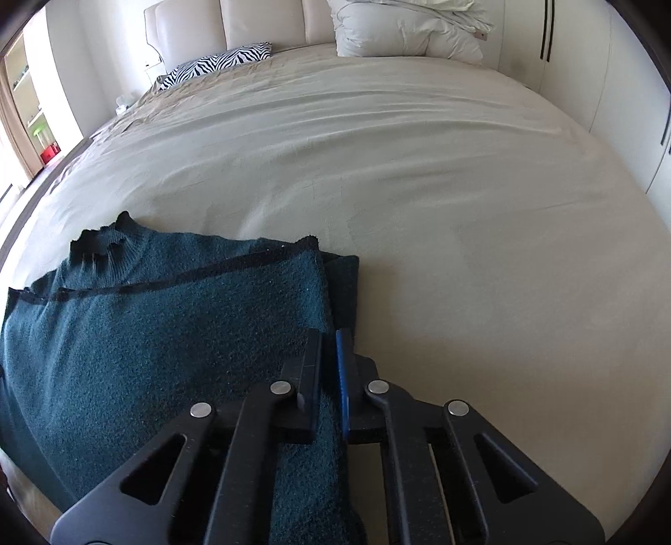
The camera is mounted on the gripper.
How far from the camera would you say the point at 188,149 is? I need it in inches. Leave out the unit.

12.6

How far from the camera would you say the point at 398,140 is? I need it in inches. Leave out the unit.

10.8

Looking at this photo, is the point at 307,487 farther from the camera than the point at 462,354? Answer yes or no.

no

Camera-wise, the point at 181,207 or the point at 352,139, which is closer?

point at 181,207

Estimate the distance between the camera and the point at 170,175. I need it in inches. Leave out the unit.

11.0

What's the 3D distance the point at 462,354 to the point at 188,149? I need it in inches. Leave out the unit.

16.4

